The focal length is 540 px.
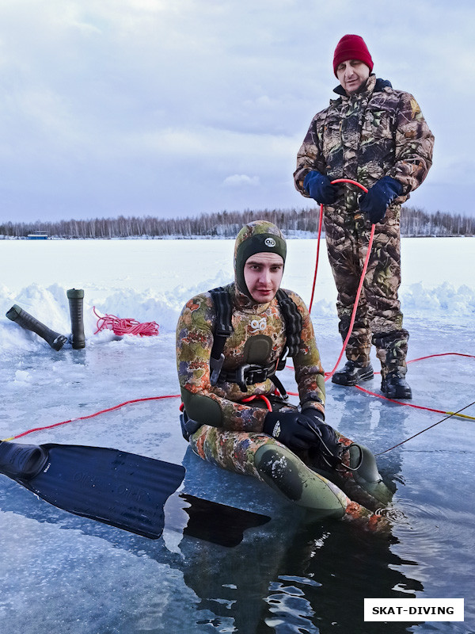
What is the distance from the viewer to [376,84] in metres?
3.66

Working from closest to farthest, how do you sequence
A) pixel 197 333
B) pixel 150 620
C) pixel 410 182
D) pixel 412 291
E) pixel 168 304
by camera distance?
pixel 150 620
pixel 197 333
pixel 410 182
pixel 168 304
pixel 412 291

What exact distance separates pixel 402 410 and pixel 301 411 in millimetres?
1225

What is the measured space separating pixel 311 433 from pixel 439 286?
249 inches

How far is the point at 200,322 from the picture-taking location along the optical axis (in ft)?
7.84

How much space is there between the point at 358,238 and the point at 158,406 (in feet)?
5.79

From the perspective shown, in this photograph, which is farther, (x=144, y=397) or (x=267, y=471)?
(x=144, y=397)

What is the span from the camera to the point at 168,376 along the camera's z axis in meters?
4.29

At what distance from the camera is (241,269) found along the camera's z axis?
241 cm

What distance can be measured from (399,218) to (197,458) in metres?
2.16

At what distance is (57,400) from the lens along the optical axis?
363 cm

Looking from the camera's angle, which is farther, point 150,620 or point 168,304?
point 168,304

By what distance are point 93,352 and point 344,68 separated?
10.5 ft

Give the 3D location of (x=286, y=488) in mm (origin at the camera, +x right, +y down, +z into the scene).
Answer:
(178, 618, 1963)

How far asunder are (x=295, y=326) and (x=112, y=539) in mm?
1215

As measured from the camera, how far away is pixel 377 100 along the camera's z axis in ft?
11.7

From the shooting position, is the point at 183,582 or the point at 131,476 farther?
the point at 131,476

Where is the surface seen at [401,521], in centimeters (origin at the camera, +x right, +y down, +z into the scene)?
(61, 77, 204)

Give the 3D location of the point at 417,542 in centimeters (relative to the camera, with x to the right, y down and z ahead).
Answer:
(62, 78, 189)

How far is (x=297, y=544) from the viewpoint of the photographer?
74.1 inches

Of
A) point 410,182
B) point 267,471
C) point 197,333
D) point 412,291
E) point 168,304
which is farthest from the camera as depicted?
point 412,291

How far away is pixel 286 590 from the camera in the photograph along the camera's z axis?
1.62 meters

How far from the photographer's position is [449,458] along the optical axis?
269 cm
